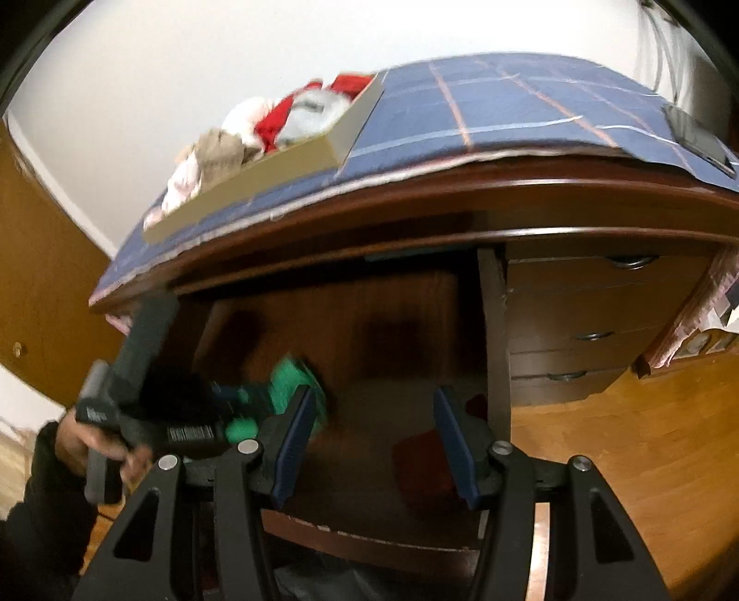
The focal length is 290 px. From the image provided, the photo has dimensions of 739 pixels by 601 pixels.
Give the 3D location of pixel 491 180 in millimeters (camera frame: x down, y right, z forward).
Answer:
(-74, 64, 132)

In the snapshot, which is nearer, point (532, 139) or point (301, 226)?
point (532, 139)

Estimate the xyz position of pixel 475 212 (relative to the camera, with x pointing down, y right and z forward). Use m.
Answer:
(-0.062, 0.061, 0.152)

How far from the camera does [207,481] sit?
0.202ft

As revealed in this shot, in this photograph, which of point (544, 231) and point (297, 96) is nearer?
point (544, 231)

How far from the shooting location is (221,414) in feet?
0.565

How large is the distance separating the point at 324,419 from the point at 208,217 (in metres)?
0.223

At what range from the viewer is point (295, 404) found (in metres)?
0.101

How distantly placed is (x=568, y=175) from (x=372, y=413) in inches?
8.97

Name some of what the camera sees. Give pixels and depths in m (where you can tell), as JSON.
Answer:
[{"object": "blue checked cover", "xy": [485, 111], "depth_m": 0.167}, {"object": "dark red cloth", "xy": [425, 463]}, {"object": "open drawer", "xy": [370, 541]}, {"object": "green underwear", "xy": [291, 379]}]

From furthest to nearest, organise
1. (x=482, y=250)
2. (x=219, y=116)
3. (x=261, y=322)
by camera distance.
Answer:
(x=219, y=116), (x=261, y=322), (x=482, y=250)

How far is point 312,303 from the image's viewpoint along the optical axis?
1.065 ft

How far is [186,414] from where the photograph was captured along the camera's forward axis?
5.88 inches

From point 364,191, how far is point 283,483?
15.2 cm

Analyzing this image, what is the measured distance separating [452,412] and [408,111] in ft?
0.819

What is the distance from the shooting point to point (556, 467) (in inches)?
2.56

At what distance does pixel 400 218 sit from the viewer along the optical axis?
165 millimetres

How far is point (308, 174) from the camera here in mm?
188
